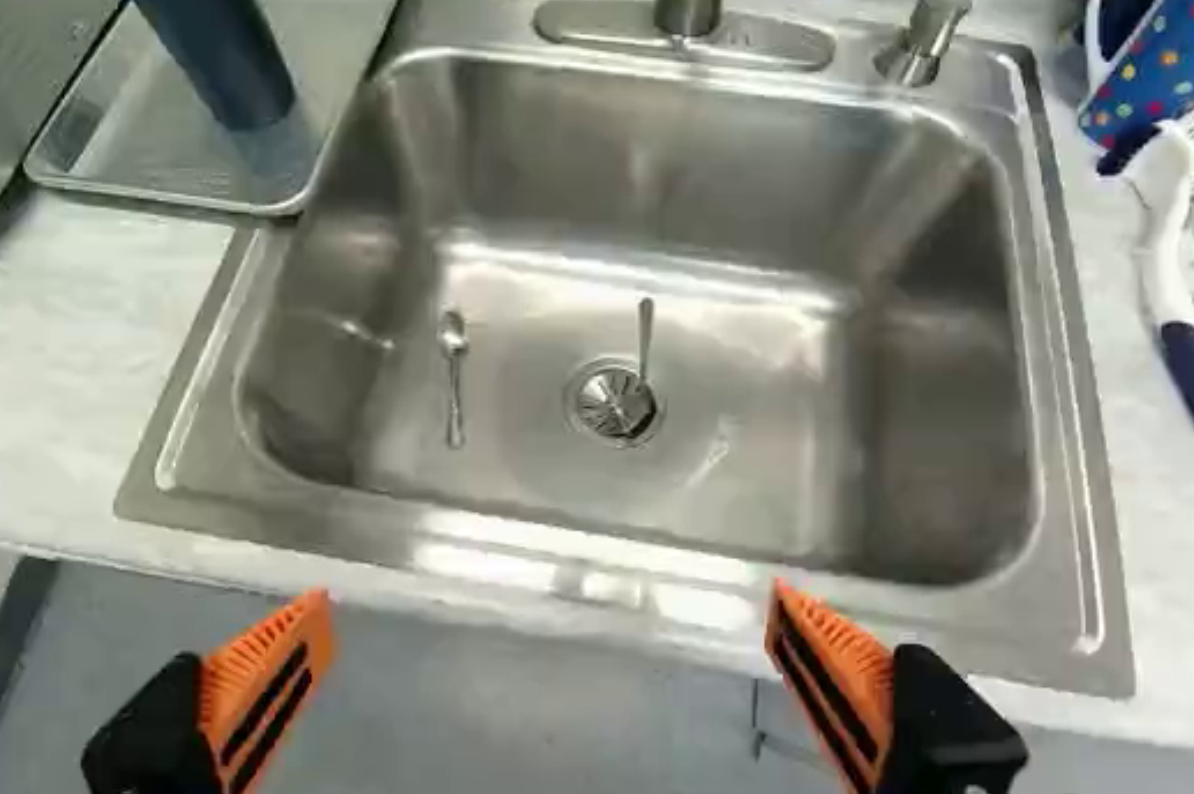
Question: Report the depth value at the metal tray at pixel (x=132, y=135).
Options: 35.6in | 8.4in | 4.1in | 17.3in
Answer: 17.3in

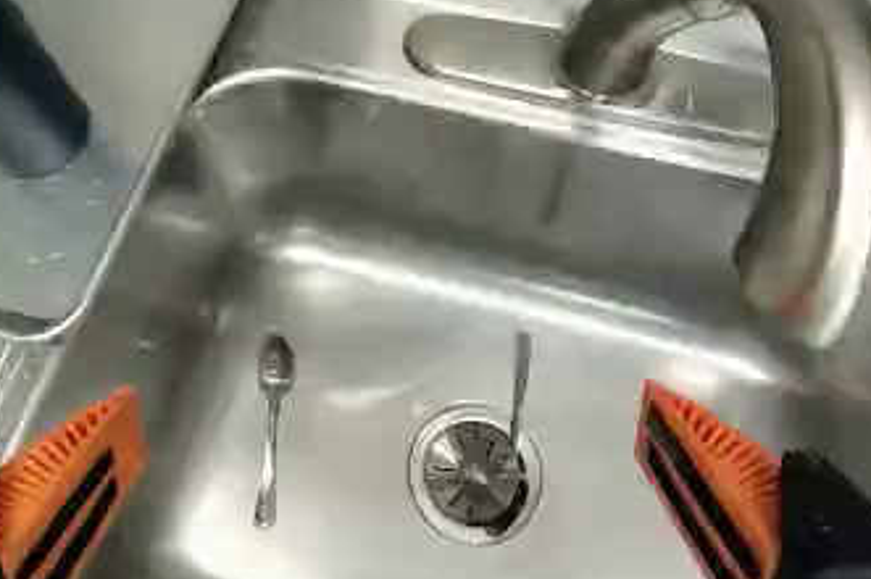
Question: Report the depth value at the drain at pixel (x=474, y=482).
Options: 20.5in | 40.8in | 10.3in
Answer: 20.5in

